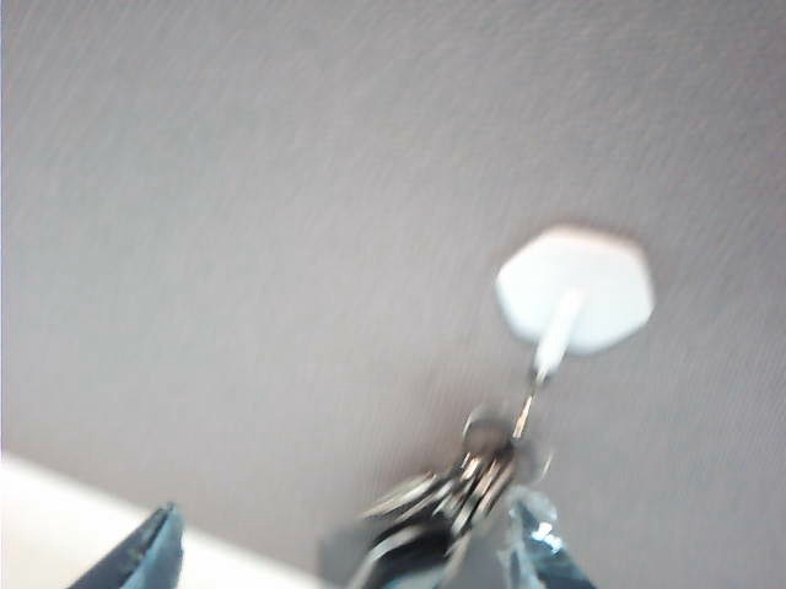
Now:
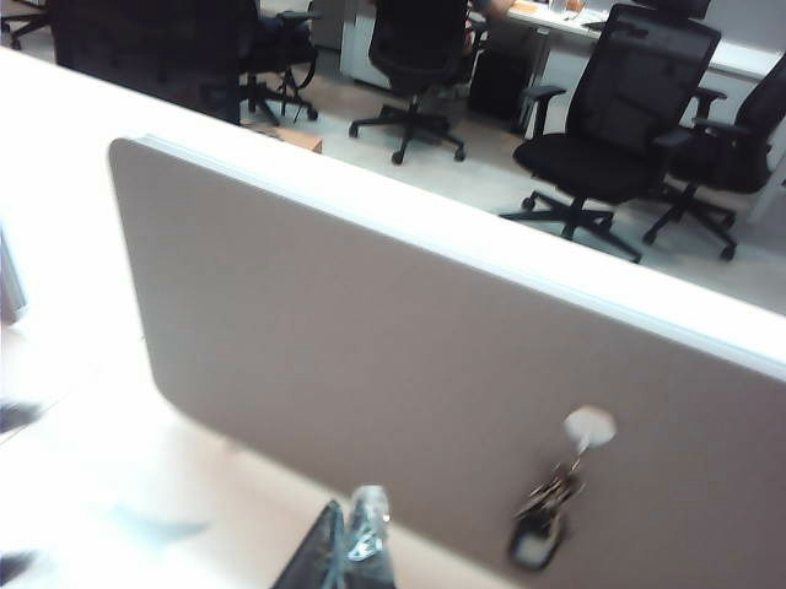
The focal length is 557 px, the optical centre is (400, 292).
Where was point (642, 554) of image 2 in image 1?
out of view
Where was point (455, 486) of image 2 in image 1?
[261, 472]
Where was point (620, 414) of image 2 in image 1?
[683, 232]
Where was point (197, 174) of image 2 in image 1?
out of view
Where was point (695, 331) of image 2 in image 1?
out of view
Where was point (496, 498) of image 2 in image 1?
[349, 493]
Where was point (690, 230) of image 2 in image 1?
hidden
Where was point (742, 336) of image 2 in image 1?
out of view
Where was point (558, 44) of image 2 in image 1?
out of view
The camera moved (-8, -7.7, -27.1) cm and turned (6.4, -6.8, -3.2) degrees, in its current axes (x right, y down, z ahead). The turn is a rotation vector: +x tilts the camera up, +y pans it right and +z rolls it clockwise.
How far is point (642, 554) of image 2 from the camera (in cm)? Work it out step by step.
Match in image 1: out of view, so can't triangulate
Depth by eye ≈ 42.9 cm
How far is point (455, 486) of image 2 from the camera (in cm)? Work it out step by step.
Match in image 1: (261, 472)
Lens distortion: small
With the camera's turn undone = (261, 472) rotated by (-6.4, 6.8, 3.2) degrees = (314, 532)
Disparity in x = 314 − 455 = -141 px
Pixels from centre = 314 − 400 = -86 px
Depth = (focal length × move right − pixels from centre × move ahead) / disparity = (557 × (-8) − (-86) × (-27.1)) / (-141) = (-4456 − 2330.6) / (-141) = -6786.6 / (-141) = 48.1 cm
